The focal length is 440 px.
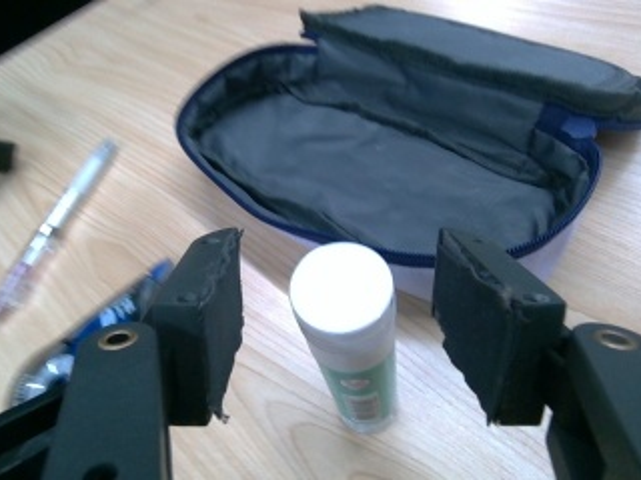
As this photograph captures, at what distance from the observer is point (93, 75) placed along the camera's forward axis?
0.39 meters

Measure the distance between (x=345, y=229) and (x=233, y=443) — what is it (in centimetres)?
11.2

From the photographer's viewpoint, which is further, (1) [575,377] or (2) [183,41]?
(2) [183,41]

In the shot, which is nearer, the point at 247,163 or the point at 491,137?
the point at 491,137

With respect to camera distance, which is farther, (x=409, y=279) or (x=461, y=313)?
(x=409, y=279)

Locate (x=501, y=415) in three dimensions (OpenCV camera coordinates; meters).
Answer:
(0.032, 0.031, 0.077)

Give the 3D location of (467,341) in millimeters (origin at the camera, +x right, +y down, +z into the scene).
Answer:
(29, 20, 86)

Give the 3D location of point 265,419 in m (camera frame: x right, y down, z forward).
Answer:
(-0.024, 0.077, 0.185)

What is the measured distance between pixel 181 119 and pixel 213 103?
0.03 metres

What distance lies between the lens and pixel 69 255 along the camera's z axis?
261 millimetres

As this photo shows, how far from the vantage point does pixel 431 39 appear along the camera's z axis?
0.27 metres

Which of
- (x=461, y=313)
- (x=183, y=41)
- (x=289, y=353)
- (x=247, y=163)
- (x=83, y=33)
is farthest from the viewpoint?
(x=83, y=33)

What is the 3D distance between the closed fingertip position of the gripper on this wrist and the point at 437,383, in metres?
0.10

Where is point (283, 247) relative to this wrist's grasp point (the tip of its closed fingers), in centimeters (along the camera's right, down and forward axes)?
(-2.5, -0.3, 12.5)

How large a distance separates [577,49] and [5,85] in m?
0.50

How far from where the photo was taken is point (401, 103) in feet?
0.87

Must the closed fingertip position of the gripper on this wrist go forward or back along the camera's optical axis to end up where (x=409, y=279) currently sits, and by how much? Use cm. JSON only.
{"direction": "forward", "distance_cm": 9.3}

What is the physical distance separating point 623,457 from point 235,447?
6.27 inches

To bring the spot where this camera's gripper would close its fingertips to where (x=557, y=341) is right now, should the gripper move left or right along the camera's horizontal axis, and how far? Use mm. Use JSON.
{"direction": "right", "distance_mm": 34}

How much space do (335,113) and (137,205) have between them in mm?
142

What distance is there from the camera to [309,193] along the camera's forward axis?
0.795 feet

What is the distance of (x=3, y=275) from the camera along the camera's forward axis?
10.29 inches

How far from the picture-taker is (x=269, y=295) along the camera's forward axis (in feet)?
0.72

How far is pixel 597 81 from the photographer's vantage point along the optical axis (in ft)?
0.73

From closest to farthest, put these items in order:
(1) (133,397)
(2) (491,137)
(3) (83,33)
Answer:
(1) (133,397) → (2) (491,137) → (3) (83,33)

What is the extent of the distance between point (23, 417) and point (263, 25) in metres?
0.40

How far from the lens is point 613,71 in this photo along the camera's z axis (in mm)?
237
